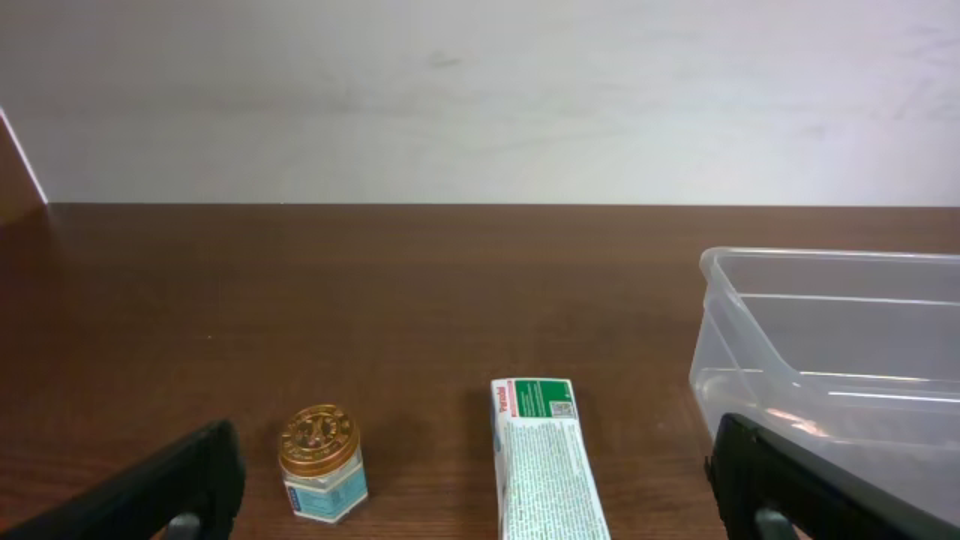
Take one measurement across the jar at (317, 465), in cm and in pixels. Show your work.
Physical span ≈ 3.9 cm
Opposite edges: (282, 470), (362, 459)
Apparent span = √((362 − 282)² + (470 − 459)²) = 81 px
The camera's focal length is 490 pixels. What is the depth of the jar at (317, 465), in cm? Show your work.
Distance from the camera = focal length × physical span ÷ apparent span = 490 × 3.9 ÷ 81 = 23.6 cm
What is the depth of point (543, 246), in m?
0.534
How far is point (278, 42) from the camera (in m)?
0.540
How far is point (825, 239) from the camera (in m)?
0.551
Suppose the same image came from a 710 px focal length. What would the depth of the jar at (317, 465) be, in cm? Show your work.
Distance from the camera = focal length × physical span ÷ apparent span = 710 × 3.9 ÷ 81 = 34.2 cm
